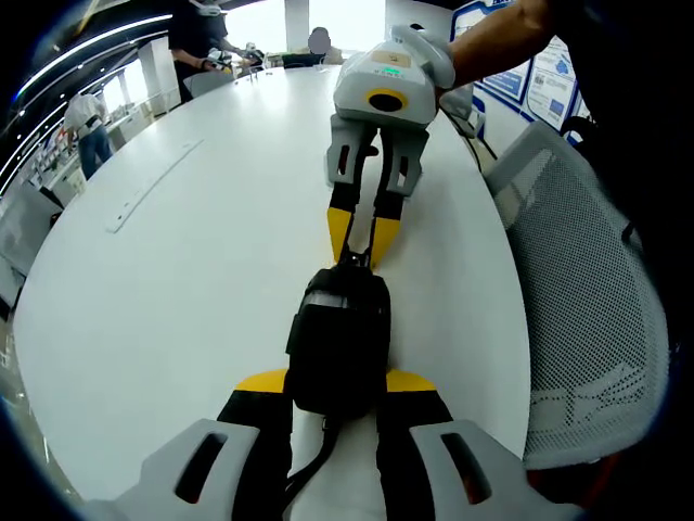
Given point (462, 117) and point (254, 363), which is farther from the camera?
point (462, 117)

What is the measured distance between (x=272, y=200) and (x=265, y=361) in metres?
0.196

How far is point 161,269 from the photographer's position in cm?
21.0

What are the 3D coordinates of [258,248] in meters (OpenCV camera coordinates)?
(-0.090, -0.018, 0.232)

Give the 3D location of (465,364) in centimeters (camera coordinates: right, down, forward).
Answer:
(11.0, 8.9, 17.0)

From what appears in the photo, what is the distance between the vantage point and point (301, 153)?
0.346 meters

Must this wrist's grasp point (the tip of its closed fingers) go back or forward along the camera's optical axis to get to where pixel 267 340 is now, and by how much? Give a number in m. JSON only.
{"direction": "forward", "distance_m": 0.063}

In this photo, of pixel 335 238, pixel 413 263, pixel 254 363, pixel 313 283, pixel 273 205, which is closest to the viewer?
pixel 313 283

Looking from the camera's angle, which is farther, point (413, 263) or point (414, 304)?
point (413, 263)

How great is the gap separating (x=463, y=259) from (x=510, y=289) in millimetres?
70

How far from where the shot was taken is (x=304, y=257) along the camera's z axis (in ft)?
0.743

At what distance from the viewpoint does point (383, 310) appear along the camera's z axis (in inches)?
3.87

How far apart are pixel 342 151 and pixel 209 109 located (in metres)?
0.808

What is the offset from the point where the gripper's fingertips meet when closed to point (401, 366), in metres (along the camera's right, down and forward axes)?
(0.045, 0.025, 0.056)

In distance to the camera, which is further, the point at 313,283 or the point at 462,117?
the point at 462,117

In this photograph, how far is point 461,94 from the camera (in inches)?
60.01

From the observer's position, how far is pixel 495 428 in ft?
0.439

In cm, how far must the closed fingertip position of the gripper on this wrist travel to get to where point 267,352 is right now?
8.9

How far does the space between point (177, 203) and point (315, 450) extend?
1.192 ft

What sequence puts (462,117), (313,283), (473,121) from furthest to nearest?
(473,121) → (462,117) → (313,283)

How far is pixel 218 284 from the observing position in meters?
0.205

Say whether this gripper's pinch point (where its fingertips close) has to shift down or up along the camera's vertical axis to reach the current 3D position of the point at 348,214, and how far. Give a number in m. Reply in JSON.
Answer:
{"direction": "up", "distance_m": 0.102}

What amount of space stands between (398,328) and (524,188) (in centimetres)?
33.1

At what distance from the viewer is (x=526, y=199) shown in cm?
28.4

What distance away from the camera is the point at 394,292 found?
8.22 inches

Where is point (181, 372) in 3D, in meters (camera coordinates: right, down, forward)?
(-0.146, 0.097, 0.152)

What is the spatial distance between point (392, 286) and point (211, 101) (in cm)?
106.7
